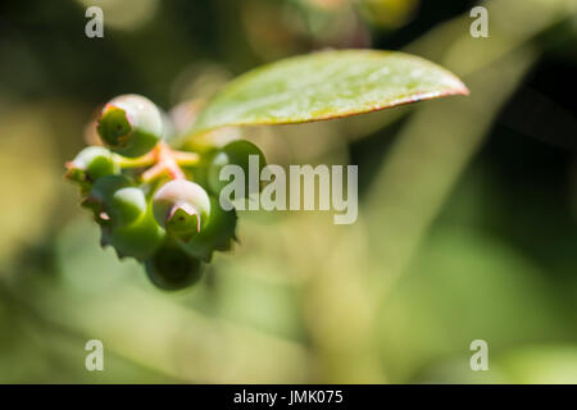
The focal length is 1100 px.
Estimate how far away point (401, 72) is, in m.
0.136
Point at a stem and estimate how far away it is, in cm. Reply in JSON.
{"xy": [136, 160], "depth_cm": 14.7}
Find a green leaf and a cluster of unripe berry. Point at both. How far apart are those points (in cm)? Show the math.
Green leaf: at (327, 89), depth ~ 14.0 cm
Cluster of unripe berry: at (157, 192), depth ~ 13.6 cm
Gap in the image plane ~ 2.5 cm
Depth gap = 14.0 - 13.6 = 0.4 cm
Distance = sqrt(gap in the image plane**2 + depth gap**2) = sqrt(2.5**2 + 0.4**2) = 2.5 cm
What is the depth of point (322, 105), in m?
0.135
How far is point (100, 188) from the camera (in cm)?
13.7
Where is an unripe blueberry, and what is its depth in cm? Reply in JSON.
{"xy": [131, 124], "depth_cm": 14.0}
